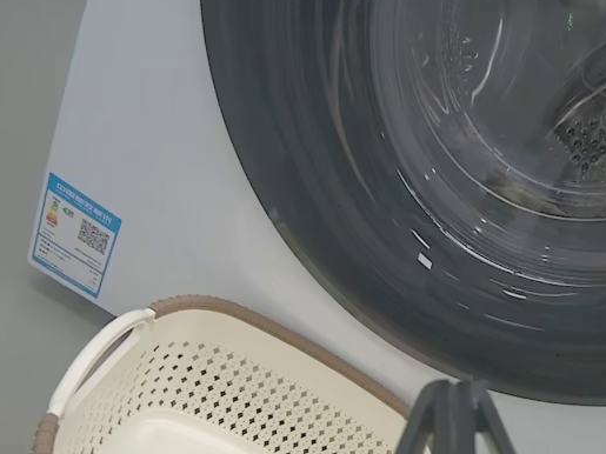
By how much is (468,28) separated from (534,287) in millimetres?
182

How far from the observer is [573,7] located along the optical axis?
1.175 feet

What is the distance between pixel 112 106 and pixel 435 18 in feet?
0.80

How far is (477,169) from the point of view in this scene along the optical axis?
1.372 ft

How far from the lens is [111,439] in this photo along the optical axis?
508mm

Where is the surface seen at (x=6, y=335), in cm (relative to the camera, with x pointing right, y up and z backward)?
(-23.6, -9.1, -52.1)

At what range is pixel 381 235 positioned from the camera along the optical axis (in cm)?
42.6

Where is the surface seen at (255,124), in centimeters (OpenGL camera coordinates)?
(-2.8, 6.6, -41.1)

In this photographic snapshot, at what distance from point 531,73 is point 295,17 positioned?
15.4 centimetres

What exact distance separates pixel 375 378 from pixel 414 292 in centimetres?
12.9

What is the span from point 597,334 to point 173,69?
0.36 m

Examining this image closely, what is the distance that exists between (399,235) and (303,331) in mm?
150

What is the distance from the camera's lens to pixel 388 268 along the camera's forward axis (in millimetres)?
432

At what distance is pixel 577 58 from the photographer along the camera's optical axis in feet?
1.21

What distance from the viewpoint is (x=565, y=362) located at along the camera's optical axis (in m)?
0.40

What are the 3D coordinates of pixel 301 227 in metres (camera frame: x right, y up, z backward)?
(0.001, -0.001, -0.440)

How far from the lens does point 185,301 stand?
1.675 ft

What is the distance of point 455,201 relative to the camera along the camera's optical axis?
42.0 cm
